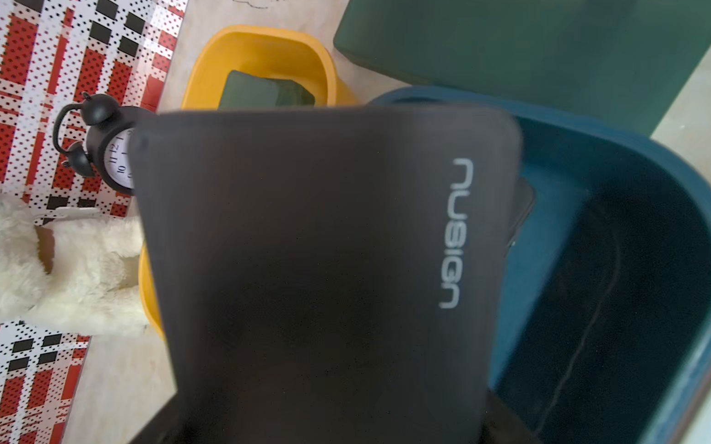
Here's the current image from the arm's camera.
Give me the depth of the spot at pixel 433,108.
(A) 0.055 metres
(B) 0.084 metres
A
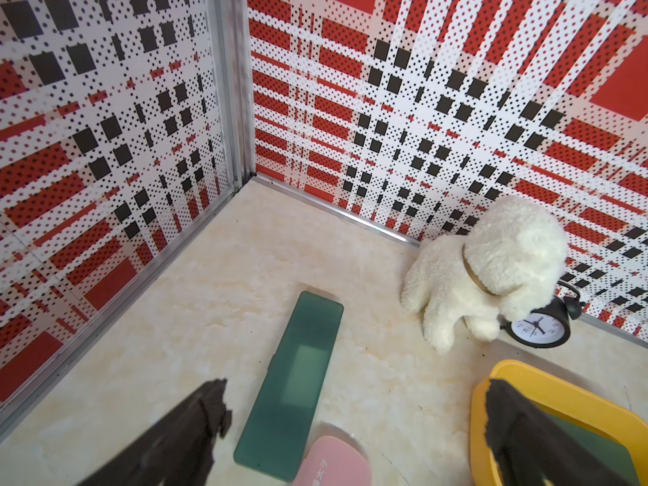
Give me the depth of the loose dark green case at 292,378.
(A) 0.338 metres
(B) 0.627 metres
A
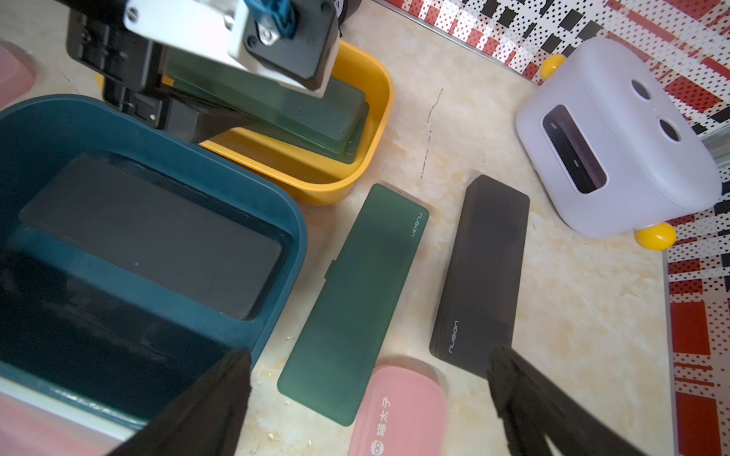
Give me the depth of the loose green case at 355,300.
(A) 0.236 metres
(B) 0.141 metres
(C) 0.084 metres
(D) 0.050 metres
A
